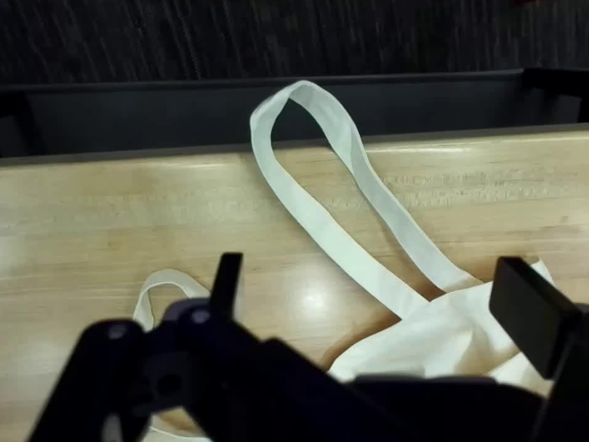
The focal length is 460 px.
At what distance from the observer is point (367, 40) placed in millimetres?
1221

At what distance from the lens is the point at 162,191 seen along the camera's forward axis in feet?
1.16

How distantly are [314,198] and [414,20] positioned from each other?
3.416ft

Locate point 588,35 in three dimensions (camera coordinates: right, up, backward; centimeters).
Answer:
(83.0, 52.5, -130.1)

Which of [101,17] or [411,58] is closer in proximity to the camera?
[101,17]

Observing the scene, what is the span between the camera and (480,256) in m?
0.40

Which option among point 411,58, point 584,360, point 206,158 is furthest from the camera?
point 411,58

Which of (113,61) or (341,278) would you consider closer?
(341,278)

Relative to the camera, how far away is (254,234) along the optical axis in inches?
14.75

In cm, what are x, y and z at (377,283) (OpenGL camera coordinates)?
(6.9, -5.3, -38.5)

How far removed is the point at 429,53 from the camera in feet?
4.12

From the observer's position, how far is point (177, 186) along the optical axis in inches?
13.95

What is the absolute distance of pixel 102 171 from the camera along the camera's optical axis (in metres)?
0.34

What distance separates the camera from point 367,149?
0.36 meters

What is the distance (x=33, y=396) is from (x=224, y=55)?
97.8cm

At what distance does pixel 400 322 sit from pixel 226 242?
0.17 metres

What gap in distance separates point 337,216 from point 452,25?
1084 millimetres

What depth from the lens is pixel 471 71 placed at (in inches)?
50.85

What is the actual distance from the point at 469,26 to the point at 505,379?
1106 millimetres

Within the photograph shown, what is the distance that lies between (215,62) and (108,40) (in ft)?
0.87

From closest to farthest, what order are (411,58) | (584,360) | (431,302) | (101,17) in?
(584,360) < (431,302) < (101,17) < (411,58)

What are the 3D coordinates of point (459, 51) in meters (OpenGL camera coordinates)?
(0.455, 0.469, -1.266)
